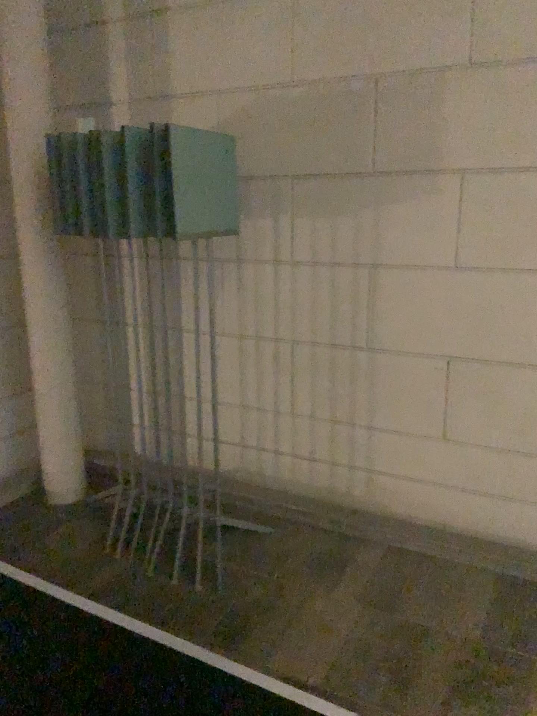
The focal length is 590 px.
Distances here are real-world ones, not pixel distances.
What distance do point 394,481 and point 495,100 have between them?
5.74 ft

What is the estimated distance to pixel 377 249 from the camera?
2.72 meters

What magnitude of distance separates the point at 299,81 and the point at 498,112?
89cm

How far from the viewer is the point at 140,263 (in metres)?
3.29

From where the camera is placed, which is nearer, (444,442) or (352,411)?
(444,442)

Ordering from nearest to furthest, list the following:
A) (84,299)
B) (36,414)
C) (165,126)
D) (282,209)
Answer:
(165,126)
(282,209)
(36,414)
(84,299)

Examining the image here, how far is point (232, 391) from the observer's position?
3256 mm

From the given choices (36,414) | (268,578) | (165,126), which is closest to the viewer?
(165,126)

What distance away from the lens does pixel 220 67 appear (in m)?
2.88

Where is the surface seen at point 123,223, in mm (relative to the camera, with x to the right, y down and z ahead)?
(-566, -495, 2332)

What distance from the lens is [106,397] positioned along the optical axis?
366 centimetres

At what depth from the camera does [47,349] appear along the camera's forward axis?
2990 millimetres

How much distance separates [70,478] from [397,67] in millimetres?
2513

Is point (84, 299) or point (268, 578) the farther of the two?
point (84, 299)

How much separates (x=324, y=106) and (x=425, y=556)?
6.76 ft

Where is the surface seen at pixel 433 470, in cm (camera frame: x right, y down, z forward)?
(79, 57, 282)

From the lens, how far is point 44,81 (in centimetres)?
275

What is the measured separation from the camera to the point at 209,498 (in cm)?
317

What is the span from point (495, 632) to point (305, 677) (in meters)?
0.74

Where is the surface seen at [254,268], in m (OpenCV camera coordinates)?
(-0.07, -0.42, 3.03)

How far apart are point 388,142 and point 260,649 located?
2.09 meters

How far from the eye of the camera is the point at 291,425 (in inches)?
123
